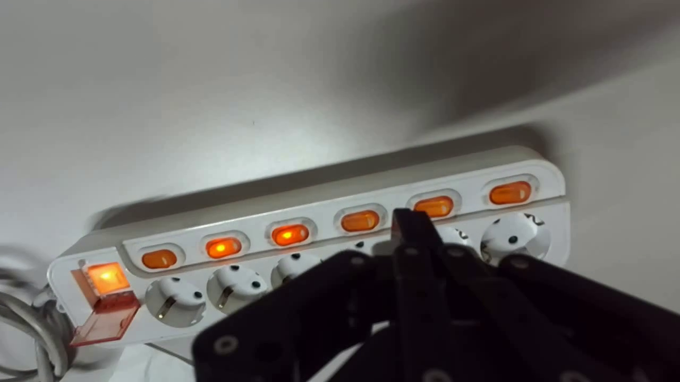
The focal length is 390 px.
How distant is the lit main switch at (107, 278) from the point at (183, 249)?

approx 5.7 cm

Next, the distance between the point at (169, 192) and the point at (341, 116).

Best guess: 12.7 cm.

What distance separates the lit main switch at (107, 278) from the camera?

Somewhere near 24.8 cm.

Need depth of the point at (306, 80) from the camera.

About 23.0 cm from the camera.

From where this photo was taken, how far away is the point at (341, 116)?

It's roughly 23.8 cm from the lens.

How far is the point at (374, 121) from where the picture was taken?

Close to 23.9 cm.

